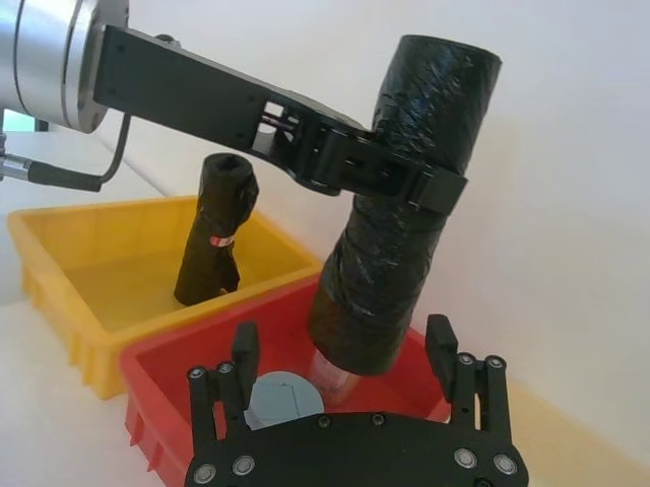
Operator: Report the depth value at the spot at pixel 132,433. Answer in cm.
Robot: 26.6 cm
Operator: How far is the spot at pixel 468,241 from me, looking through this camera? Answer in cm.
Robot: 36.8 cm
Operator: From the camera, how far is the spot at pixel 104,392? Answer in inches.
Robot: 11.4 in
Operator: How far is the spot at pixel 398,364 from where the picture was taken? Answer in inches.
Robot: 15.4 in
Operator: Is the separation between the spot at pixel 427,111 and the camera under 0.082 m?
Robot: nope
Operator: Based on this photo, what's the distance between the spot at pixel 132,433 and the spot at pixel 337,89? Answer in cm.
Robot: 34.9 cm
